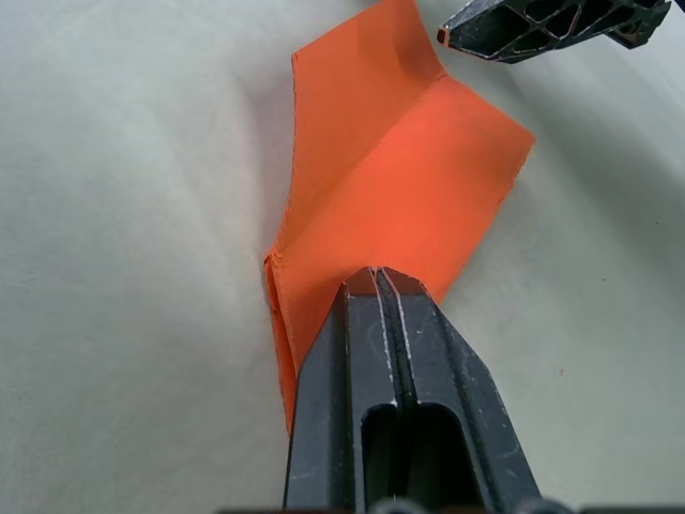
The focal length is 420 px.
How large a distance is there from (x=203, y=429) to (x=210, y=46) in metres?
0.101

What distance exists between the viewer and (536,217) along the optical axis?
149mm

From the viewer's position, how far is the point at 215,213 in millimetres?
100

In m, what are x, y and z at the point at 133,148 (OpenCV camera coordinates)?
(-0.049, -0.024, 0.098)

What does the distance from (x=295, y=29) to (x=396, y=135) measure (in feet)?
0.165

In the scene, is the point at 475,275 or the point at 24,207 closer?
the point at 24,207

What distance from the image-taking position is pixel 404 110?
13.4 cm

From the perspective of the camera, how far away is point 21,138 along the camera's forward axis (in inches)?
3.48

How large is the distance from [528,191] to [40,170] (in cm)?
14.6

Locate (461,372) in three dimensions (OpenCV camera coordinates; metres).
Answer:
(0.018, 0.018, 0.064)

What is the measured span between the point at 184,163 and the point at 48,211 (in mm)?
30

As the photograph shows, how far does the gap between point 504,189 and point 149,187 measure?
10.6cm

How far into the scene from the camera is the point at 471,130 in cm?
14.0

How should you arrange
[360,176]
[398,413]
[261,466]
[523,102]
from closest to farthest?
[398,413], [261,466], [360,176], [523,102]

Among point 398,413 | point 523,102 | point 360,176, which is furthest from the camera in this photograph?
point 523,102

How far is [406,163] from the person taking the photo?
0.410ft

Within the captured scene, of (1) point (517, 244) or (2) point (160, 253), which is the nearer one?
(2) point (160, 253)

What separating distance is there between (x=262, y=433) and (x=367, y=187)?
0.216ft

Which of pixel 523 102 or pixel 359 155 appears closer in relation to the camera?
pixel 359 155

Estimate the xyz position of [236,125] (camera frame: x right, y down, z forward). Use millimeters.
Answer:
(-29, -34, 113)

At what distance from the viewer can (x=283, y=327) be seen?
9.2cm

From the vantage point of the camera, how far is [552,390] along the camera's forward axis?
0.383 ft

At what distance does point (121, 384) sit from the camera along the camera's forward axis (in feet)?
0.255
